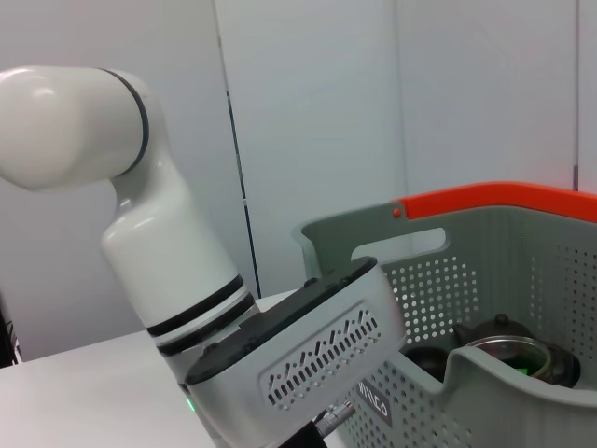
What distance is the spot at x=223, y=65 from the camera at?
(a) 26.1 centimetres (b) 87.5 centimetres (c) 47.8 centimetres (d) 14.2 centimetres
b
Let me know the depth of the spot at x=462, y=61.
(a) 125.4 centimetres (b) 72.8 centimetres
b
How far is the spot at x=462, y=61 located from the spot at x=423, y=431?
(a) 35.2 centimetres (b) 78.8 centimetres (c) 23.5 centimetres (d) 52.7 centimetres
d
